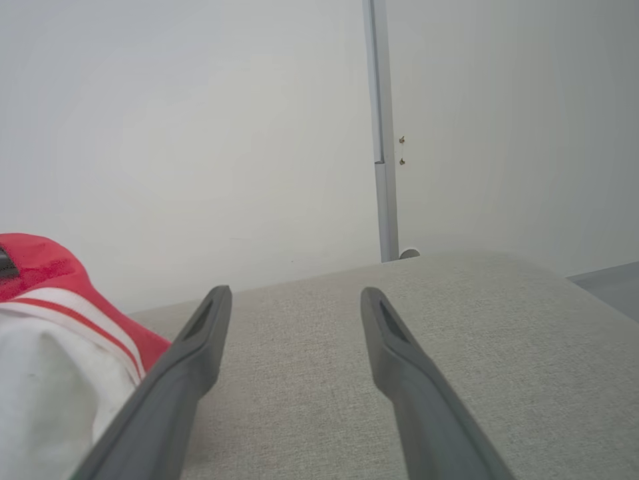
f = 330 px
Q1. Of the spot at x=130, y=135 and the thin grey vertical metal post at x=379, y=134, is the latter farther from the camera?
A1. yes

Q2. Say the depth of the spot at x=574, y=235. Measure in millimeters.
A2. about 718mm

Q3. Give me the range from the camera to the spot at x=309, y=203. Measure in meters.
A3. about 0.548m

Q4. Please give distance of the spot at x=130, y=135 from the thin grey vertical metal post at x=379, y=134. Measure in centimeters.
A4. about 38.9cm

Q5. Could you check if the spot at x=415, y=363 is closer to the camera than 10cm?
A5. yes

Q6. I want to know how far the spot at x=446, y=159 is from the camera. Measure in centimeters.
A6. about 60.1cm

